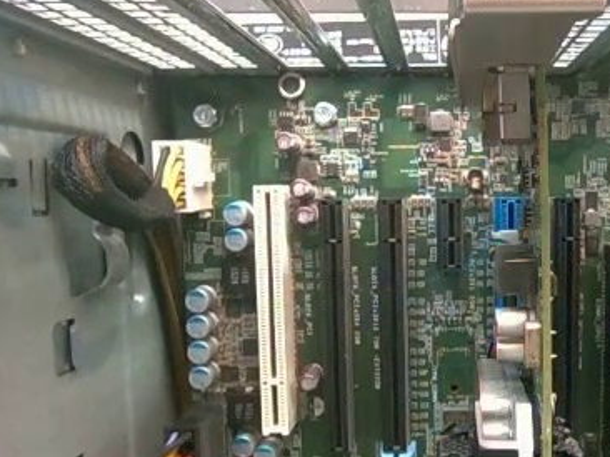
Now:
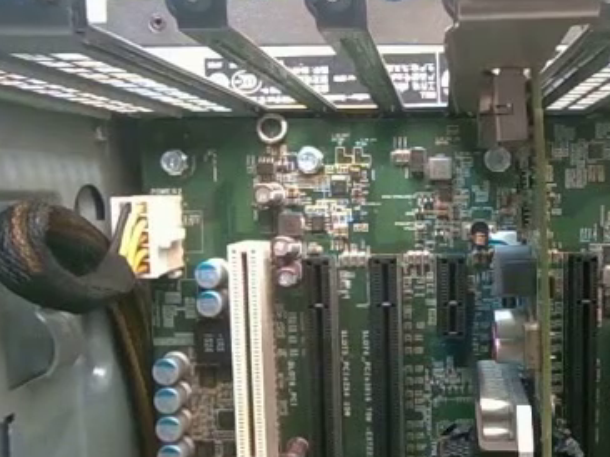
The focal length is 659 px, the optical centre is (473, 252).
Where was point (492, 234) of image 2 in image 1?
[486, 180]
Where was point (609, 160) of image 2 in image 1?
[590, 115]
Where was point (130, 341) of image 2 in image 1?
[165, 272]
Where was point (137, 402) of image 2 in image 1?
[170, 330]
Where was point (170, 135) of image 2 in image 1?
[201, 92]
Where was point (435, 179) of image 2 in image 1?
[436, 131]
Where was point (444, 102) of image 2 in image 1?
[443, 62]
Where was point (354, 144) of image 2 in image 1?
[364, 100]
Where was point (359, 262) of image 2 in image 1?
[368, 205]
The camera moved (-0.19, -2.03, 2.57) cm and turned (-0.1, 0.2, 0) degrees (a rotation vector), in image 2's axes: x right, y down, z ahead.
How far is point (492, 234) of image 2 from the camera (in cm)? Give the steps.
Same point in image 1: (486, 180)
Lens distortion: small
Without the rotation = (486, 180) rotated by (0.1, -0.2, 0) degrees = (484, 179)
Parallax in y = 179 - 234 = -55 px
Pixels from centre = 179 - 252 = -73 px
Depth = (focal length · move down - pixels from centre · move ahead) / parallax = (659 · (-2.03) - (-73) · 2.57) / (-55) = (-1337.77 - (-187.61)) / (-55) = -1150.16 / (-55) = 20.9 cm
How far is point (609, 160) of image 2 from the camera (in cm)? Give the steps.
Same point in image 1: (590, 115)
Lens distortion: small
Without the rotation = (590, 115) rotated by (0.1, -0.2, 0) degrees = (588, 114)
Parallax in y = 114 - 160 = -46 px
Pixels from centre = 114 - 252 = -138 px
Depth = (focal length · move down - pixels from centre · move ahead) / parallax = (659 · (-2.03) - (-138) · 2.57) / (-46) = (-1337.77 - (-354.66)) / (-46) = -983.11 / (-46) = 21.4 cm
